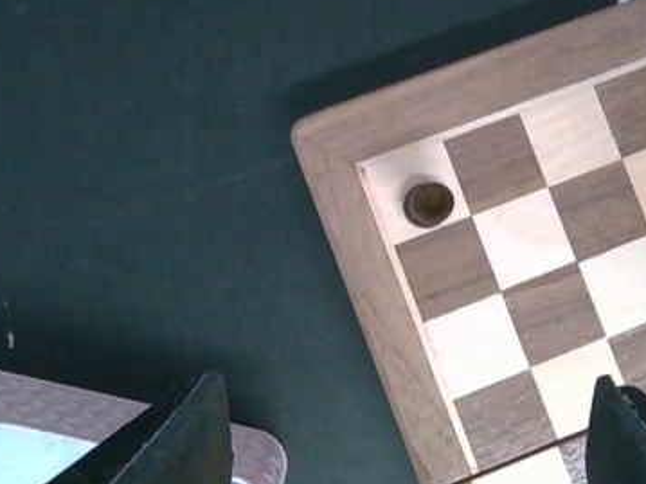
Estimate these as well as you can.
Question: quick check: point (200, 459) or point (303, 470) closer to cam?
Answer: point (200, 459)

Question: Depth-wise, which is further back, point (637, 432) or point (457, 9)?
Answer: point (457, 9)

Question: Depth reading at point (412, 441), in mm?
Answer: 259

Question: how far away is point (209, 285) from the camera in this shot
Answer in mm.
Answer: 288

